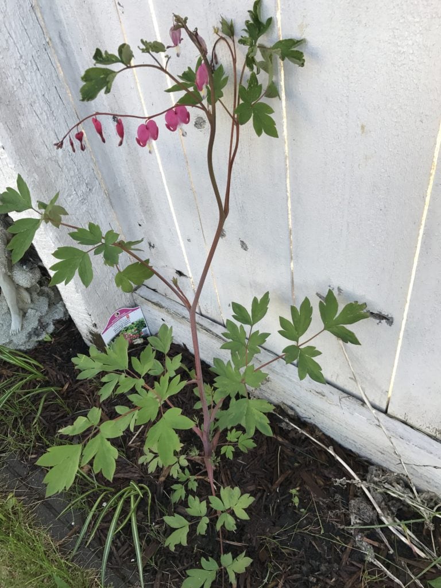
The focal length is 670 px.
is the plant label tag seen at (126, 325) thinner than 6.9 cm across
no

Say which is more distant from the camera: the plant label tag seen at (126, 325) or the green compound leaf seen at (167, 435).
plant label tag

